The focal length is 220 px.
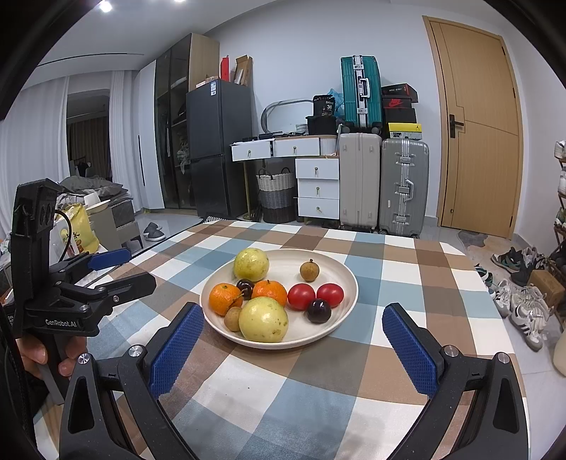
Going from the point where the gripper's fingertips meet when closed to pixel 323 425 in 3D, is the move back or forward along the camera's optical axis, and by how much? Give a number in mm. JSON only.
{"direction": "forward", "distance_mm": 22}

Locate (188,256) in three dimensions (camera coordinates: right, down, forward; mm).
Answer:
(-266, 30, 502)

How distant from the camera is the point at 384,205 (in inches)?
81.04

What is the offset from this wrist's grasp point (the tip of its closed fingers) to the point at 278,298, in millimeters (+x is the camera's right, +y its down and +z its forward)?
(-21, 36, 158)

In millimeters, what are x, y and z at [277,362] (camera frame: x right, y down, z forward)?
(-18, 140, 230)

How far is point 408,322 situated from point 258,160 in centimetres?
294.3

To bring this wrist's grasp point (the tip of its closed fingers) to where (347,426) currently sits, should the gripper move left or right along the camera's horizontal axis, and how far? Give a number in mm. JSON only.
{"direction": "right", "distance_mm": 50}

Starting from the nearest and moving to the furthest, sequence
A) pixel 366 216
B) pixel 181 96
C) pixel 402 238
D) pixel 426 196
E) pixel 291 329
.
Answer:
pixel 291 329 → pixel 402 238 → pixel 426 196 → pixel 366 216 → pixel 181 96

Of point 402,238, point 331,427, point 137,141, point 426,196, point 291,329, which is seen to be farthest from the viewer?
point 137,141

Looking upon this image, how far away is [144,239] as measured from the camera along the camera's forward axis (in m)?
2.297

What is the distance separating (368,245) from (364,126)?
6.511ft

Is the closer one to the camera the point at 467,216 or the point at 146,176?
the point at 467,216

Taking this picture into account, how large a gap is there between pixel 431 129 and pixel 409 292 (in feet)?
9.407

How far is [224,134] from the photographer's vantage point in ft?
7.988

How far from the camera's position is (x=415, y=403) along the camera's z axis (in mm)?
153

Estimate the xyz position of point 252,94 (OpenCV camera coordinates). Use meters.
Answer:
(-0.623, -2.251, 2.655)

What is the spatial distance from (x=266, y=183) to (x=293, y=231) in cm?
200.7

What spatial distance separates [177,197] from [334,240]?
3634 mm

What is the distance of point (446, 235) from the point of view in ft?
7.069

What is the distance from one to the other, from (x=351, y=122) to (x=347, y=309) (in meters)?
2.266

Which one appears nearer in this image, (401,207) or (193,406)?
(193,406)

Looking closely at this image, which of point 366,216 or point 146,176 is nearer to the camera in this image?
point 366,216

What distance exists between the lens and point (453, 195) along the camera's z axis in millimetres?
2302

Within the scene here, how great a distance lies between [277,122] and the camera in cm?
276.5

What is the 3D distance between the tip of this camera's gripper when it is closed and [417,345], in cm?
7.6

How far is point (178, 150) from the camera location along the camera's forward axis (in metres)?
2.962

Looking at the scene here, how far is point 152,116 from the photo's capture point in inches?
110.08
